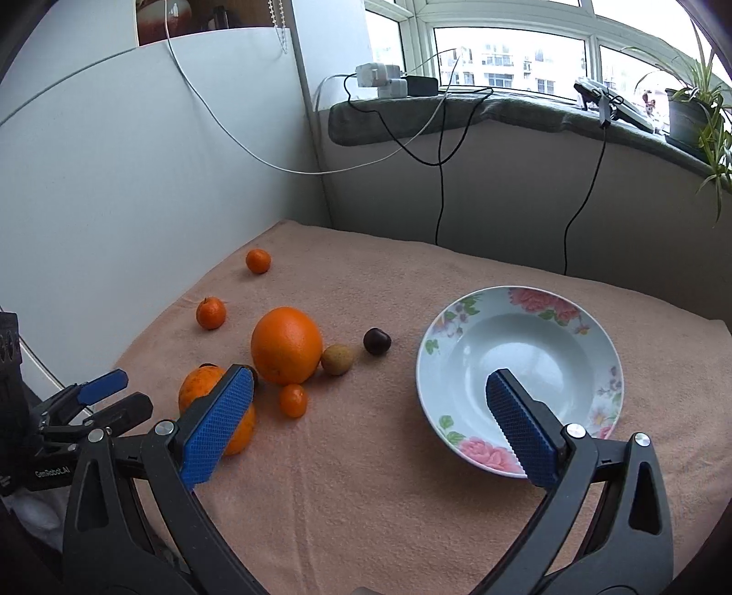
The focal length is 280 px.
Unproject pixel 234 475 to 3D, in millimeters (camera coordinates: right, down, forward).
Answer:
(-106, 149, 171)

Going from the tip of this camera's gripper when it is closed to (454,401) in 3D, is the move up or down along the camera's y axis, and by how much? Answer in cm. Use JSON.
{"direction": "down", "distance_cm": 4.7}

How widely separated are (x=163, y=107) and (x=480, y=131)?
1.512 ft

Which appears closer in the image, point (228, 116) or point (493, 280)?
point (493, 280)

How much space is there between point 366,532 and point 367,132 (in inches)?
21.39

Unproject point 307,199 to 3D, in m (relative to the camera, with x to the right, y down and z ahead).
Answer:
(-0.126, -0.189, 0.562)

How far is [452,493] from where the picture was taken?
0.483 ft

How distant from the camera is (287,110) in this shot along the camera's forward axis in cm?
44.0

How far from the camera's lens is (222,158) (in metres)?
0.362

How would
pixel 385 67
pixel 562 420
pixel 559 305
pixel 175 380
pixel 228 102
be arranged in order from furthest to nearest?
pixel 385 67
pixel 228 102
pixel 175 380
pixel 559 305
pixel 562 420

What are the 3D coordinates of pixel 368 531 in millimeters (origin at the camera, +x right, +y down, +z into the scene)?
(1, 159, 135)

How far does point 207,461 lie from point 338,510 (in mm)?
132

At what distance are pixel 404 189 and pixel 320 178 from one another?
0.664 ft

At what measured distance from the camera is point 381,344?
24.8cm

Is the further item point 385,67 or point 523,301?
point 385,67

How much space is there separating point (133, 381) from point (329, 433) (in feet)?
0.881

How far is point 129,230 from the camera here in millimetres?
264

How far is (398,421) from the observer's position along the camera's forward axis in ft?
0.660

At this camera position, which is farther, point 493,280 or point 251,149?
point 251,149

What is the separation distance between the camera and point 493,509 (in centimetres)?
13.0

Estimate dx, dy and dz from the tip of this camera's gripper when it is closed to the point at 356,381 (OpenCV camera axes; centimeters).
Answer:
(-1.1, 4.4, 10.7)

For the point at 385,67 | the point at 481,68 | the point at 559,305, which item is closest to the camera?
the point at 559,305

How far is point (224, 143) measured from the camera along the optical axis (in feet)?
1.165

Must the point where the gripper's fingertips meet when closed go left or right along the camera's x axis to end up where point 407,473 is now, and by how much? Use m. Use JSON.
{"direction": "right", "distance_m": 0.027}

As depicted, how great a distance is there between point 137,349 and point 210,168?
11.26 inches

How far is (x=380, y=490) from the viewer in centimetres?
15.8

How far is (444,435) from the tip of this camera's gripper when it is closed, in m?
0.079
